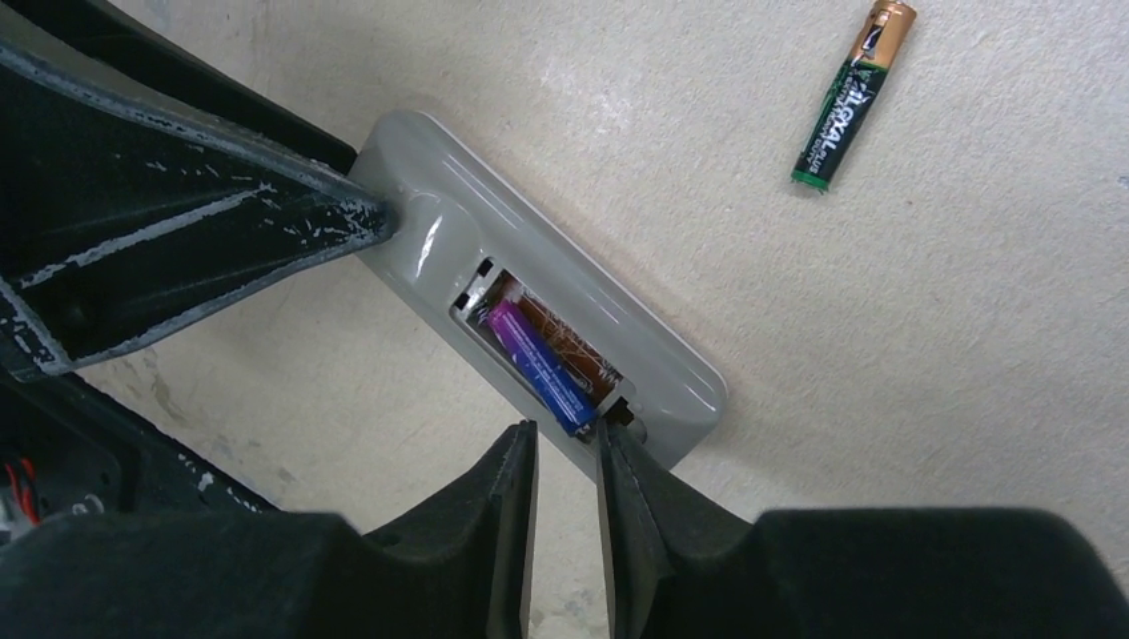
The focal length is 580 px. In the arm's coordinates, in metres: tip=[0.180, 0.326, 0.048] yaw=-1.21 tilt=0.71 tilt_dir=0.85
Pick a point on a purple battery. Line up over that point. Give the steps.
Purple battery: pixel (534, 358)
Going straight down, the gripper lands at: (580, 418)
Gap right in the picture ≈ -0.014 m
Gap up in the picture ≈ 0.016 m
Picture right, in the arm's axes = (cos(yaw), sin(yaw)) = (cos(-1.21), sin(-1.21)) = (0.353, -0.936)
Picture up, in the arm's axes = (-sin(yaw), cos(yaw)) = (0.936, 0.353)
Move = gap right · picture right + gap up · picture up = -0.014 · (0.353, -0.936) + 0.016 · (0.936, 0.353) = (0.010, 0.019) m
New position = tip + move = (0.180, 0.326) + (0.010, 0.019) = (0.190, 0.345) m
Length of the move = √(0.010² + 0.019²) = 0.021 m
Already lined up (within 0.02 m)? 0.021 ≥ 0.02, so no
